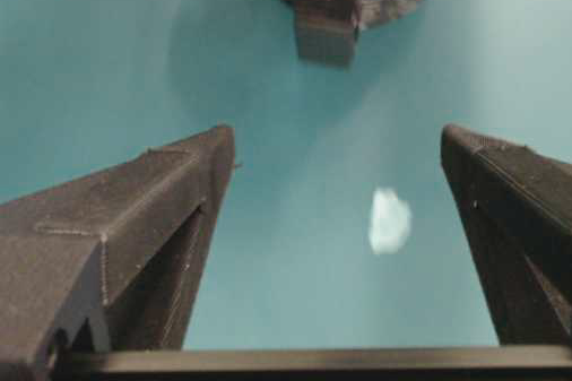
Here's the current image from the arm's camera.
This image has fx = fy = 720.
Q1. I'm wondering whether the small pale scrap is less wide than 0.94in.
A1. Yes.

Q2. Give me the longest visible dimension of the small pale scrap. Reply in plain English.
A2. 0.8in, roughly.

